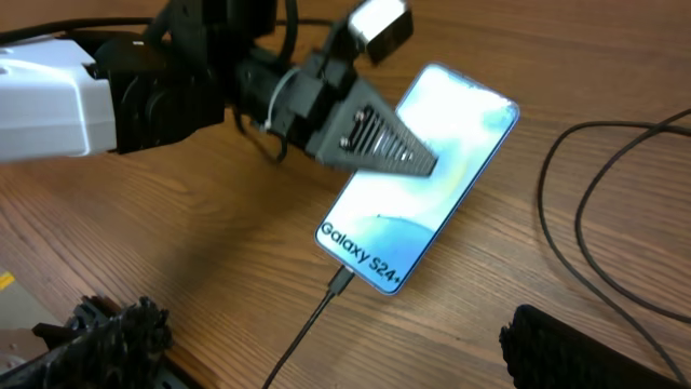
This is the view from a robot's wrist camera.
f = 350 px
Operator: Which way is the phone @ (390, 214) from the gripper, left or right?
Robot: right
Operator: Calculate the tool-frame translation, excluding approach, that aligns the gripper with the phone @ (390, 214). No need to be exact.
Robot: right 3 cm, down 5 cm
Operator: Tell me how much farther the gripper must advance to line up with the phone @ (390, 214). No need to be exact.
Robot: 16 cm
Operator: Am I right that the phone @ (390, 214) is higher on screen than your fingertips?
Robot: yes
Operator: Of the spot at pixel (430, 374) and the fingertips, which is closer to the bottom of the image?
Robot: the spot at pixel (430, 374)
